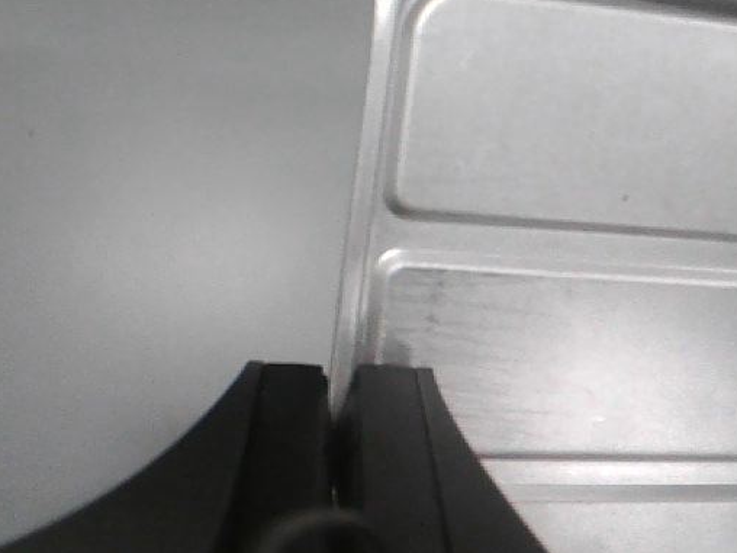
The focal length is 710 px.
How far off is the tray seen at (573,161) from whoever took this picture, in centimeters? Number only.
13.9
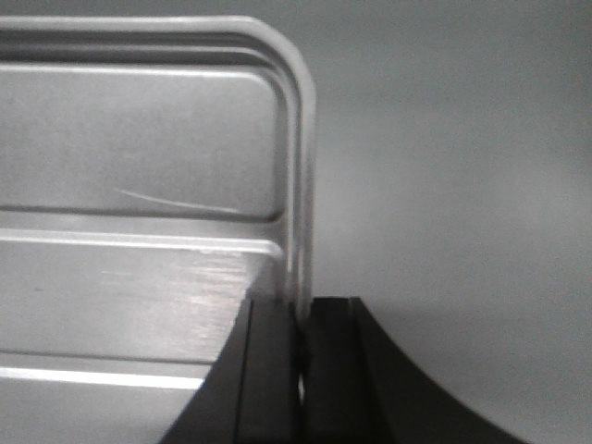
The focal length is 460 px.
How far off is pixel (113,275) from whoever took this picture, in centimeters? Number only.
13.6
